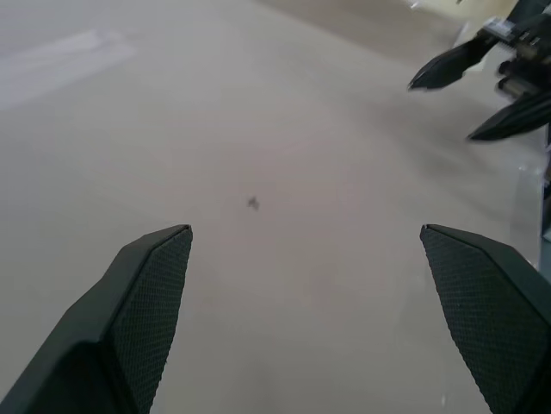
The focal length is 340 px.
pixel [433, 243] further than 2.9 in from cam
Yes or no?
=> Yes
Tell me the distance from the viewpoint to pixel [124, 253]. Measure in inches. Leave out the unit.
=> 3.0
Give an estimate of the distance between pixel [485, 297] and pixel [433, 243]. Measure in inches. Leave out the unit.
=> 1.0
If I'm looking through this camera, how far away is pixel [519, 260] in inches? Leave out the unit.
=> 2.8
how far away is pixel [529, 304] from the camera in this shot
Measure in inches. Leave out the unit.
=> 2.4
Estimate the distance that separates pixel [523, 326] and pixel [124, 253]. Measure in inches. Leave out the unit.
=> 3.2
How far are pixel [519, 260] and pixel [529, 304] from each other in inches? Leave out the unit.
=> 0.5
